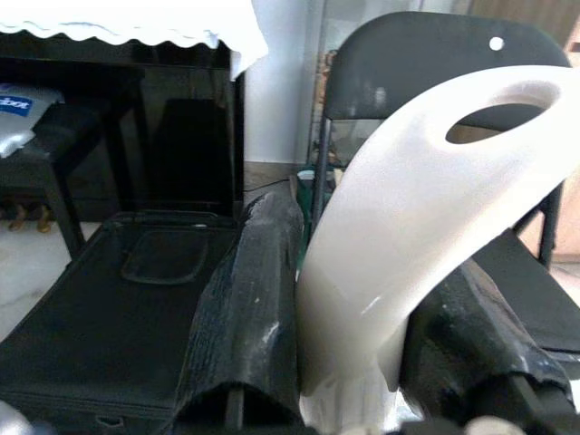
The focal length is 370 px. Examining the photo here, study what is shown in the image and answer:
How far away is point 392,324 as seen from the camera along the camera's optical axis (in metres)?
0.060

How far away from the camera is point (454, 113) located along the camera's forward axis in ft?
0.202

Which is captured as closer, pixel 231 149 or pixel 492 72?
pixel 492 72

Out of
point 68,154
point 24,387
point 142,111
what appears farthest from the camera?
point 142,111

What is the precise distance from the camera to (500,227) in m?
0.060

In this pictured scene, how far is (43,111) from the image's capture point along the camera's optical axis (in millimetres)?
738

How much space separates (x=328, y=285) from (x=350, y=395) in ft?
0.066

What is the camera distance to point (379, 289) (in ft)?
0.192

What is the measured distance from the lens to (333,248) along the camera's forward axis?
6.5cm

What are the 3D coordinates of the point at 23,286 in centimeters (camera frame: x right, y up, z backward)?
(-70.9, -18.8, -94.2)

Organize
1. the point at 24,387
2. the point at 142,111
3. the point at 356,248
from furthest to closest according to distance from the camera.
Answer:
the point at 142,111 > the point at 24,387 > the point at 356,248

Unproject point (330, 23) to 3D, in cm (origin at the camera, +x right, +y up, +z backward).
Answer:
(11.3, 61.1, -115.8)

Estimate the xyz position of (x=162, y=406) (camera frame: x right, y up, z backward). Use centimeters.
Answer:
(-19.7, -28.6, -54.1)

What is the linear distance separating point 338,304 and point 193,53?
2.203 feet

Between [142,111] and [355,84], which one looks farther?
[142,111]

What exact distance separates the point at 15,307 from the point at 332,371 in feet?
3.622

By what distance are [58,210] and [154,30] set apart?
1.453 ft

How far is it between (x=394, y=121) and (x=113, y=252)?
837 mm

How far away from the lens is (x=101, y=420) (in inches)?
21.44

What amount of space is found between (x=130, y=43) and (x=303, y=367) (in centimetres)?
69.7

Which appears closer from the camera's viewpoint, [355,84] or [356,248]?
[356,248]

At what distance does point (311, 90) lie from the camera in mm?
1102

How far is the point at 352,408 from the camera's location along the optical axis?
0.064 meters
